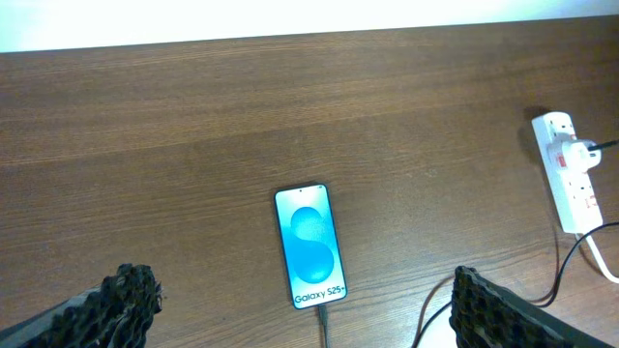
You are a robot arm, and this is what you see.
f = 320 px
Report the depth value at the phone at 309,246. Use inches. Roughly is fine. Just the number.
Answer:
17
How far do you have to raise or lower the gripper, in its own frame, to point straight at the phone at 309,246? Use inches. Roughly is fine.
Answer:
down 8
